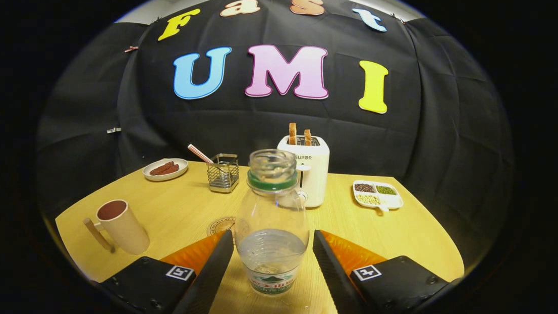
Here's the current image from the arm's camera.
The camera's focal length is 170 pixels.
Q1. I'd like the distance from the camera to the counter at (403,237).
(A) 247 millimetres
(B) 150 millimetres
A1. A

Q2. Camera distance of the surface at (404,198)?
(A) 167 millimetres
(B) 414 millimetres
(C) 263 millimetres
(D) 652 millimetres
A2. B

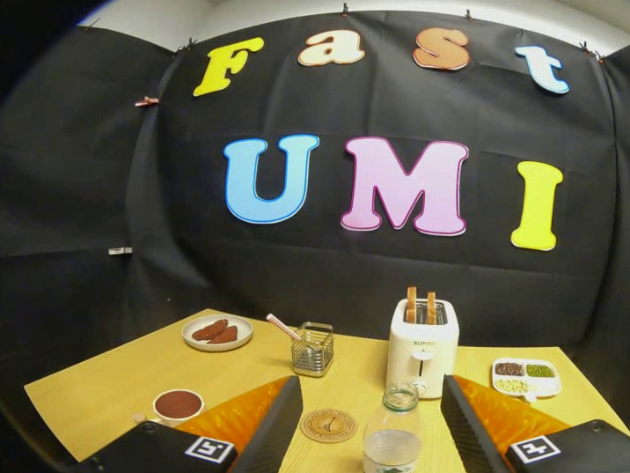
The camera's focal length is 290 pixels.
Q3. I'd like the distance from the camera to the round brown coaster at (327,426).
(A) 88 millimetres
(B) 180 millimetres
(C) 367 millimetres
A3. C

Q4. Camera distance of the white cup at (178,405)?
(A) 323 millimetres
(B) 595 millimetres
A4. A

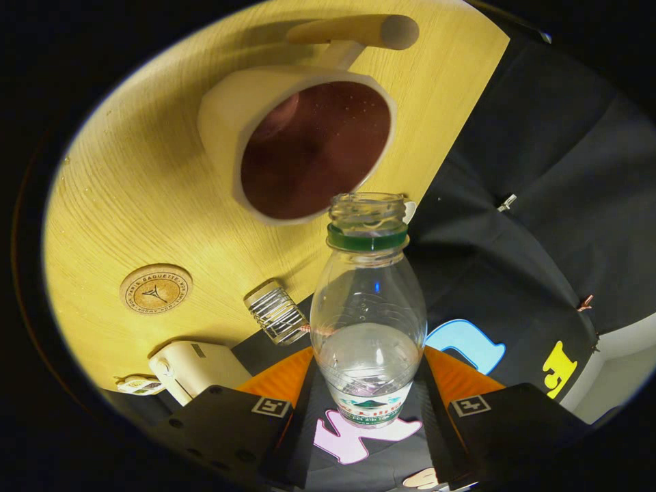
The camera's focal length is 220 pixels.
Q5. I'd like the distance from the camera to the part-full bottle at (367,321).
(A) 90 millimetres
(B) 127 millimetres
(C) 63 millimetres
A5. A

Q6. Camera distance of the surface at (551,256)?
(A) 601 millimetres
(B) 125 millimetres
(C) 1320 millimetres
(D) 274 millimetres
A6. A

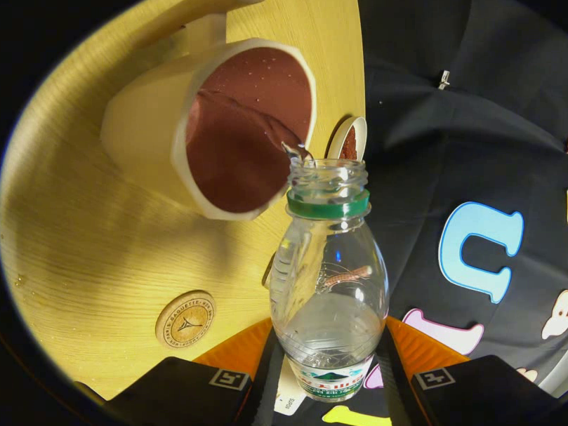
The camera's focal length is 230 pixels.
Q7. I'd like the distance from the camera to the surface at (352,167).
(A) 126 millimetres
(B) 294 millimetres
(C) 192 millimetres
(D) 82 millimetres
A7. D

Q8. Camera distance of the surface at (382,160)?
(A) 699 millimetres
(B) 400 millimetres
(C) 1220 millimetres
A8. A

